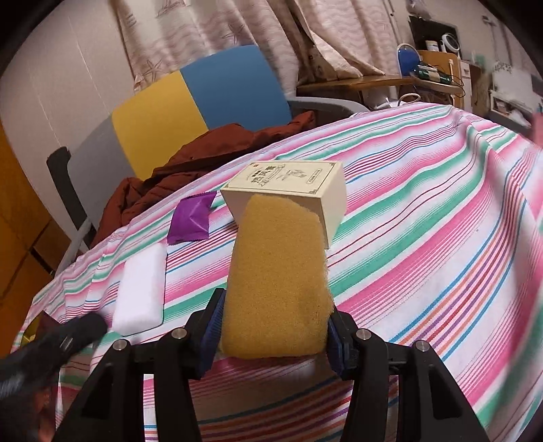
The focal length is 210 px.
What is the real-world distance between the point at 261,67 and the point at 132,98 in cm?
59.6

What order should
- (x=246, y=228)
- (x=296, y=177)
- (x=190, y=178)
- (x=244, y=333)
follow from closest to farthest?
(x=244, y=333), (x=246, y=228), (x=296, y=177), (x=190, y=178)

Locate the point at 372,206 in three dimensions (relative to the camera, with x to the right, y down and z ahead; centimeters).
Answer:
(9.1, -2.8, 17.0)

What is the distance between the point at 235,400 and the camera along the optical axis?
0.302 ft

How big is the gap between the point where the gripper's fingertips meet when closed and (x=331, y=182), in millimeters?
85

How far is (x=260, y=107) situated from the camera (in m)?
0.777

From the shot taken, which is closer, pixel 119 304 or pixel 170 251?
pixel 119 304

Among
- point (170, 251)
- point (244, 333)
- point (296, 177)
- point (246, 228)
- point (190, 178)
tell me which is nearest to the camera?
point (244, 333)

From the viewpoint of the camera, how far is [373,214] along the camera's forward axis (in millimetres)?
163

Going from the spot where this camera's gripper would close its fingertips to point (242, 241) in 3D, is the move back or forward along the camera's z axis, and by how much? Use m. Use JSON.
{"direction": "back", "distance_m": 0.029}

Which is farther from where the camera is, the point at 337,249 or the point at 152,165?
the point at 152,165

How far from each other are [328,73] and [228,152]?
872 millimetres

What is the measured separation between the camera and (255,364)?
10.7cm

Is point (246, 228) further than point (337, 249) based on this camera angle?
No

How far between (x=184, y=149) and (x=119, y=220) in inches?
10.06

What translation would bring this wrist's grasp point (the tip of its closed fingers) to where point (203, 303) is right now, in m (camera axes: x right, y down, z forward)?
(-0.054, 0.015, 0.025)

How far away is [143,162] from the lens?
2.425ft

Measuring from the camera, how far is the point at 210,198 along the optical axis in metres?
0.235

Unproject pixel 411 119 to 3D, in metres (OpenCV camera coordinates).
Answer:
(0.272, -0.227, 0.285)

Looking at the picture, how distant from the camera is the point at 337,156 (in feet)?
0.826

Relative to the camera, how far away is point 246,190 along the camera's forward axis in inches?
6.30

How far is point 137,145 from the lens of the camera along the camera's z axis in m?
0.701

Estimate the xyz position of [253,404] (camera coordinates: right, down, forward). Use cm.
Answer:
(-0.9, 9.2, 8.9)

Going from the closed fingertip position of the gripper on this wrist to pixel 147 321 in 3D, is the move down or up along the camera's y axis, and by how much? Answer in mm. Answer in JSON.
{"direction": "down", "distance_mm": 33}

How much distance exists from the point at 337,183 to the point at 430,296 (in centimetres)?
10.2

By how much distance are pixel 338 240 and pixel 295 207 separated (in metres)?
0.066

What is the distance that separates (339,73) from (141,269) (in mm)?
1148
